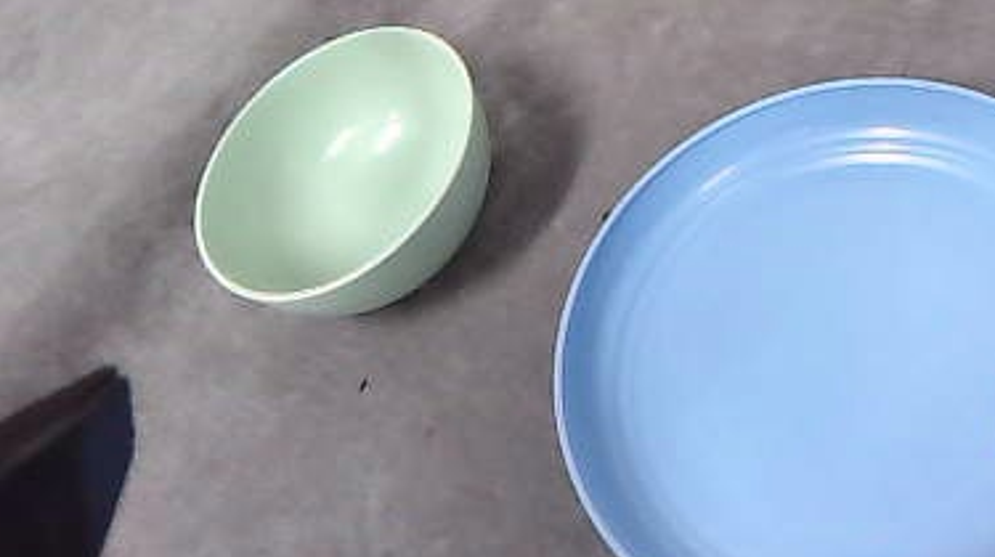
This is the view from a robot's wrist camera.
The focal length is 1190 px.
Suppose the blue plate seen at (805,311) and a cup placed at the exact middle of the image trade positions. Which way does the cup travel, right or left? right
After turning this image 90 degrees to the left, is the green bowl seen at (340,192) in the top or bottom half? bottom
